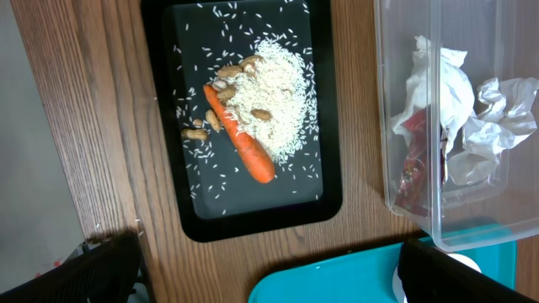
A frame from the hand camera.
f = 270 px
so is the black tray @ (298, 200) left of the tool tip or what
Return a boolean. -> false
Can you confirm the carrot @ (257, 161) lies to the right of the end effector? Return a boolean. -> false
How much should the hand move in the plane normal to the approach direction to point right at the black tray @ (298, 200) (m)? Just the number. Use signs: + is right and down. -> 0.036, 0.139
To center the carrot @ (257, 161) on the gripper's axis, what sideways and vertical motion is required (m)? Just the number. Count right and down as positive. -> -0.015, 0.074
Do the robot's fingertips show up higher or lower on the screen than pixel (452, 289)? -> higher
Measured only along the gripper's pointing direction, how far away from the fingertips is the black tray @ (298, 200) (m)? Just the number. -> 0.219
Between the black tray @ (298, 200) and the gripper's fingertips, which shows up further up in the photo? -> the black tray @ (298, 200)
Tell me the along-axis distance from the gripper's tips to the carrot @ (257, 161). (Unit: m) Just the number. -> 0.204
